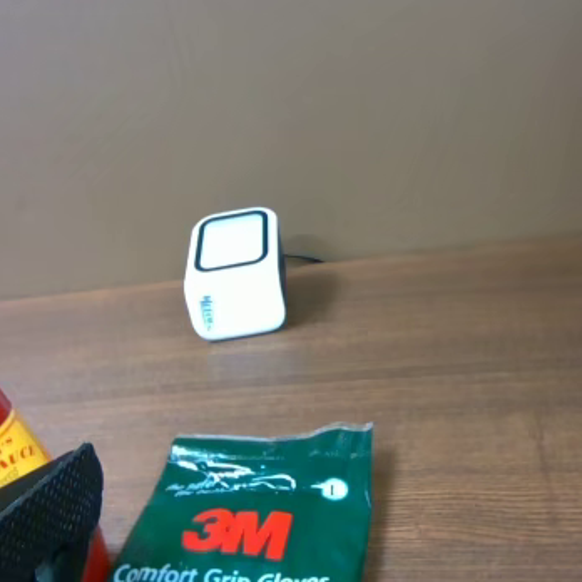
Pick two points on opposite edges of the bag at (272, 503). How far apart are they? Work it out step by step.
True span ≈ 13.2 cm
Opposite edges: (149, 503), (370, 503)
Span in pixels = 370 - 149 = 221 px
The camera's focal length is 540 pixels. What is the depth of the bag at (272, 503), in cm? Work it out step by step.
Distance = focal length · true span / span in pixels = 540 · 13.2 / 221 = 32.3 cm
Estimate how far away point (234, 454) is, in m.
0.350
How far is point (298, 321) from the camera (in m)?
0.529
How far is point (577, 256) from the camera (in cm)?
56.2
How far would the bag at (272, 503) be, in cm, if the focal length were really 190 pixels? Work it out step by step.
Distance = focal length · true span / span in pixels = 190 · 13.2 / 221 = 11.3 cm
